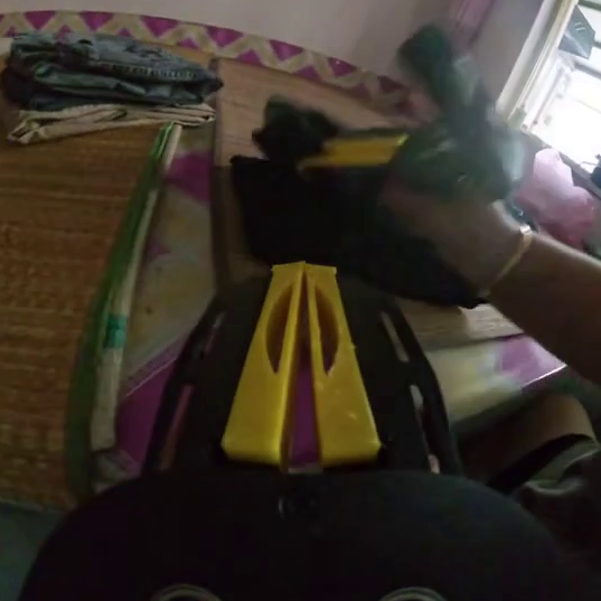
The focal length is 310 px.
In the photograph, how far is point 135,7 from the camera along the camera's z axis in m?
1.228

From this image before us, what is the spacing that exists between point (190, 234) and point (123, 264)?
11.2 centimetres

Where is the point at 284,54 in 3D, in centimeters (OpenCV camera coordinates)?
(-12.0, -163.1, 169.9)

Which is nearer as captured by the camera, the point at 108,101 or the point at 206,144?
the point at 108,101

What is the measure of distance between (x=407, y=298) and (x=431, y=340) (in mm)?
64

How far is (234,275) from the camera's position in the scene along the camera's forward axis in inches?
13.01

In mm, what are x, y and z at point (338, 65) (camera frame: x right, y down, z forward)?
(263, -1656, 1831)

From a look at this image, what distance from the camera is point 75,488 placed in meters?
0.147

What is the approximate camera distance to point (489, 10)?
4.275 feet

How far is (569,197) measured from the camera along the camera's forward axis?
946 millimetres

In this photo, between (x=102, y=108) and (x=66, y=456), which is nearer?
(x=66, y=456)

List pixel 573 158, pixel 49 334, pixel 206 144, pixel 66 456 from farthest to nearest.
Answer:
pixel 573 158 > pixel 206 144 > pixel 49 334 > pixel 66 456

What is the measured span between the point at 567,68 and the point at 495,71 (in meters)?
0.537

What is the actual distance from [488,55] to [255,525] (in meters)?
2.476

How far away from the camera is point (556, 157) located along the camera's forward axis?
0.949m

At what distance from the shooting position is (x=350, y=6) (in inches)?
59.72

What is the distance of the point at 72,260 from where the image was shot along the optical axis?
250mm

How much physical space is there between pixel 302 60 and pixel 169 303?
219.9cm

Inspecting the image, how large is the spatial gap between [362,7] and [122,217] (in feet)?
7.678

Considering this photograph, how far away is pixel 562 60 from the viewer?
121.6 cm

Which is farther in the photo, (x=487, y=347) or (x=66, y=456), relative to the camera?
(x=487, y=347)

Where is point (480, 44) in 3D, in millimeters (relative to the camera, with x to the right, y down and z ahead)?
(1232, -1700, 1457)

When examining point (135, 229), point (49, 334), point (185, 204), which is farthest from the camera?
point (185, 204)
